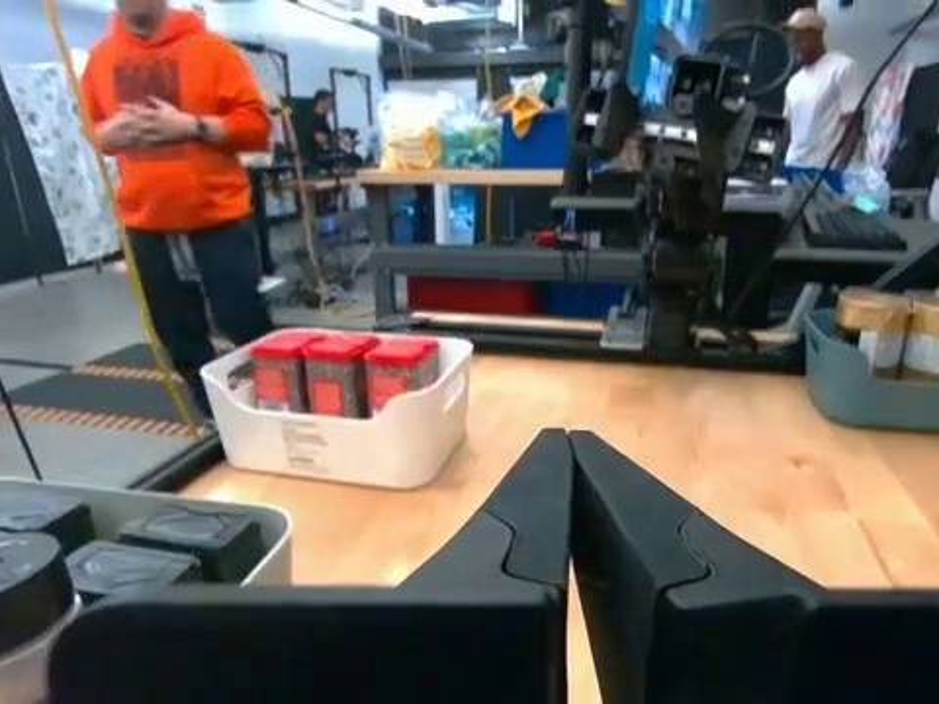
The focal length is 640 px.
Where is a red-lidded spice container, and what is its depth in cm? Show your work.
Pixel: (333, 352)
Edge pixels: (308, 376), (364, 376)
Span in pixels = 364 − 308 = 56 px
Real span ≈ 4.9 cm
Distance = focal length × real span ÷ span in pixels = 640 × 4.9 ÷ 56 = 56.0 cm
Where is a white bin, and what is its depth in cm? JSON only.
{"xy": [386, 450], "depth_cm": 46.9}
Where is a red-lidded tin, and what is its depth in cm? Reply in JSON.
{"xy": [280, 394], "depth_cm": 54.5}
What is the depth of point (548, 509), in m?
0.07
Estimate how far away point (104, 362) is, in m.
3.33
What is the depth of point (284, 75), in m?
4.80
